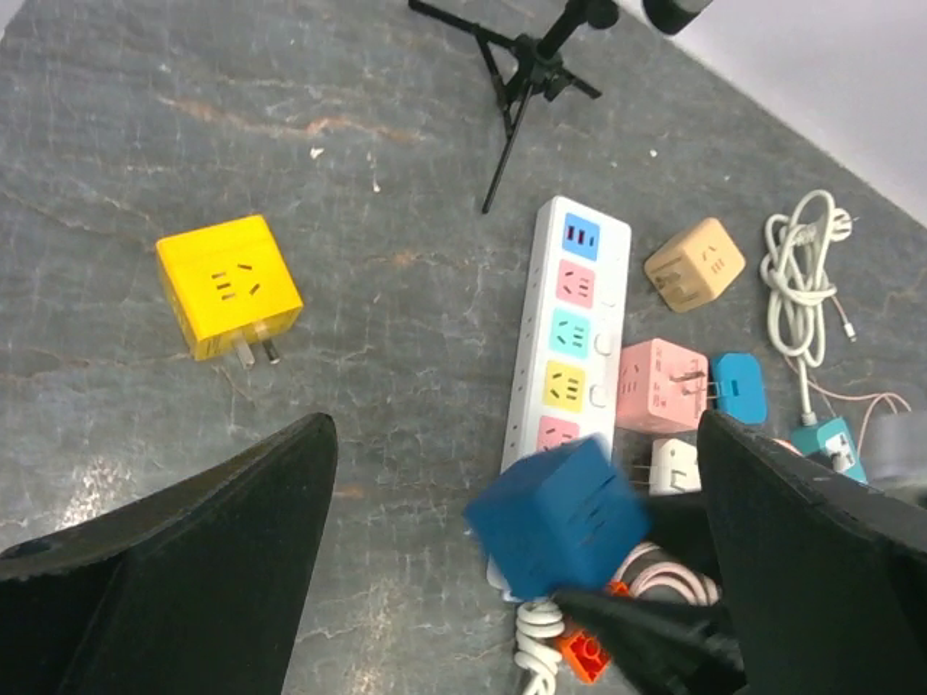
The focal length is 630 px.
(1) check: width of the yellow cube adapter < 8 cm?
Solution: yes
